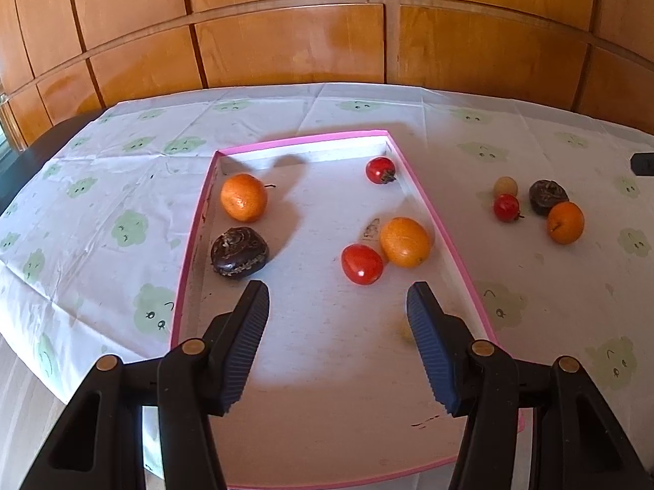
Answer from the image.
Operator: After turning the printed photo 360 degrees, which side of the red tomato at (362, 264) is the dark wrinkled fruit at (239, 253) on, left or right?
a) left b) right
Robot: a)
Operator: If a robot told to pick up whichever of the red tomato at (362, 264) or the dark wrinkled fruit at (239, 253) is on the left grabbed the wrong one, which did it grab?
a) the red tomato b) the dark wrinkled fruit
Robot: a)
